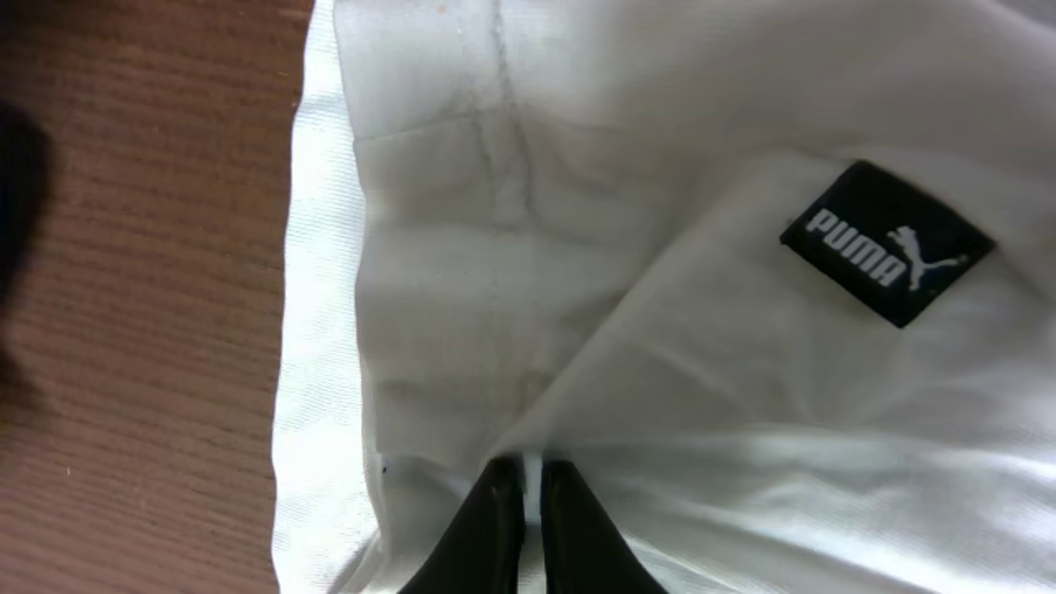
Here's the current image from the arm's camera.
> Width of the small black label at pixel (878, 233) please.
about 0.023 metres
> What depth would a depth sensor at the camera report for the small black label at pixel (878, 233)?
about 0.079 metres
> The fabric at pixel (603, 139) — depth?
about 0.081 metres
